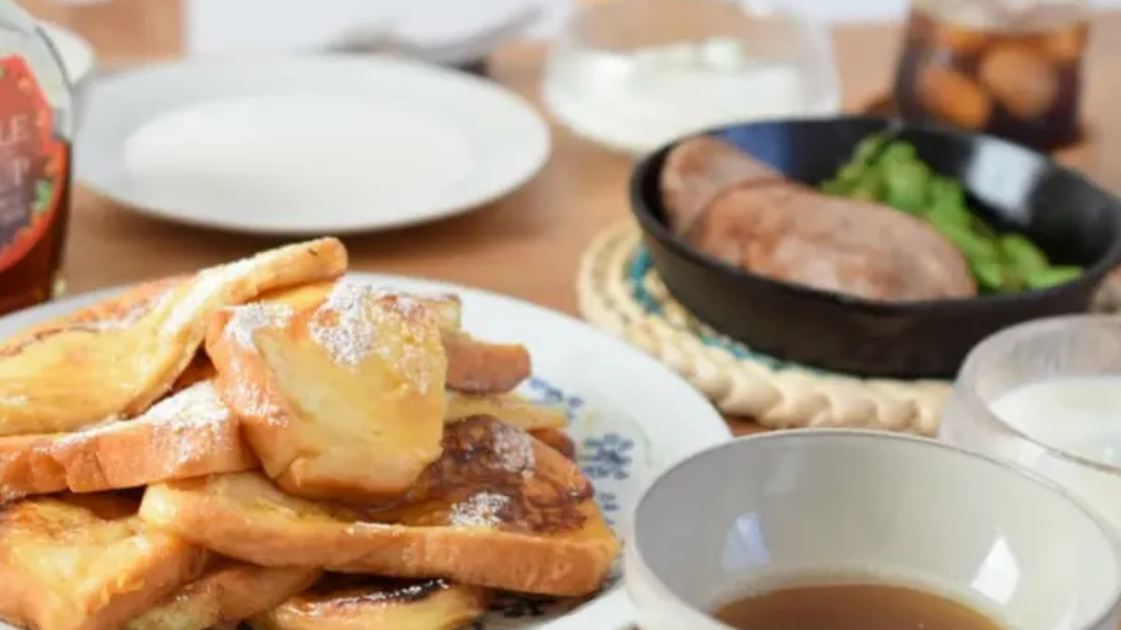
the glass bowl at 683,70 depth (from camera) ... 46.6 in
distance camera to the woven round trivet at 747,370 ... 35.9 in
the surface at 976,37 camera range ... 44.0 in
